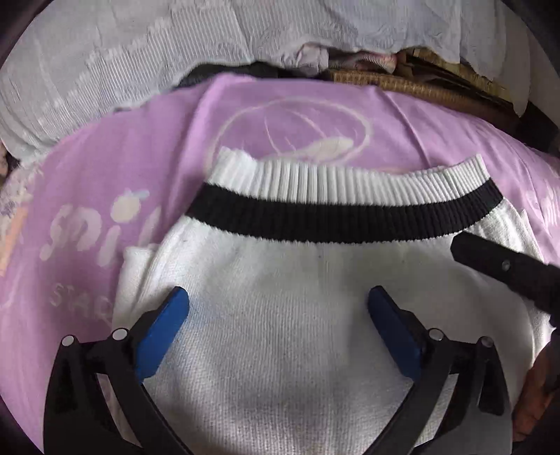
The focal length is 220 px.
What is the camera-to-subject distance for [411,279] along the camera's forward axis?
0.103 metres

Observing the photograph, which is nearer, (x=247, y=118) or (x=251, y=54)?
(x=247, y=118)

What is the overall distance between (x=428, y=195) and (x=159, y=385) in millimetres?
209

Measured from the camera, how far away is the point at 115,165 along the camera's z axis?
189 mm

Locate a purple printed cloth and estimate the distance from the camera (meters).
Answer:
(104,182), 0.175 meters

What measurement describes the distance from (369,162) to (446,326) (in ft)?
0.471

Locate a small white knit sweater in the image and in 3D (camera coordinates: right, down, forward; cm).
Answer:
[280, 308], at (0.1, 3.7, 9.9)

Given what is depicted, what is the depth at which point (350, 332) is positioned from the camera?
90 millimetres

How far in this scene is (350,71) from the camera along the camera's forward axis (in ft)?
1.073

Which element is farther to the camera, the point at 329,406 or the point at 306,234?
the point at 306,234

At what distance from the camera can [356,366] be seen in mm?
78

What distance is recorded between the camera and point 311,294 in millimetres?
104

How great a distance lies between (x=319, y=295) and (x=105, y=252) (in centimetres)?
16.4

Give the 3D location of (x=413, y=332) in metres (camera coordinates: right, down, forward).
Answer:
(0.052, 0.039, 0.064)

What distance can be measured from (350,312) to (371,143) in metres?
0.157

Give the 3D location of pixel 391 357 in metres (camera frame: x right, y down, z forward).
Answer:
(0.054, 0.060, 0.078)

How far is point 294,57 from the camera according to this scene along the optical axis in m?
0.318

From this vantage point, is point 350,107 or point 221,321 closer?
point 221,321

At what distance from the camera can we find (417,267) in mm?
106
